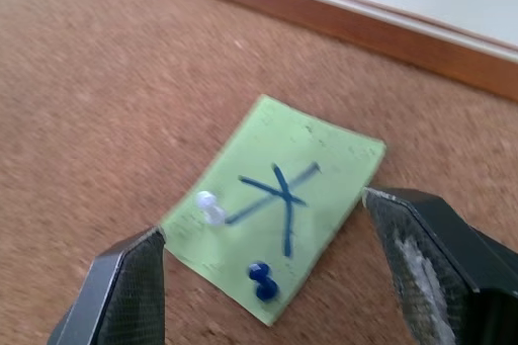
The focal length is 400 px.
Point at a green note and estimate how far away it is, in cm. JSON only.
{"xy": [324, 162], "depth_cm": 16.3}
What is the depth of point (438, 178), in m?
0.158
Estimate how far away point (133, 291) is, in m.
0.080
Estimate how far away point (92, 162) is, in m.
0.178
